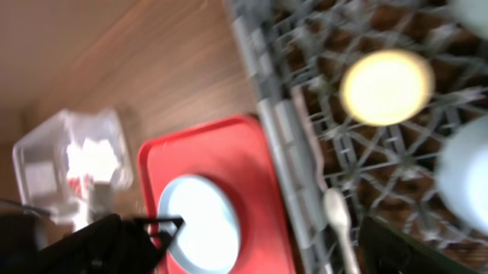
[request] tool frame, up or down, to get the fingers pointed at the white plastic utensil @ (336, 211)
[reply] down
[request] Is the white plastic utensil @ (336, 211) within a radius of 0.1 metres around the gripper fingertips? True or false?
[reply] false
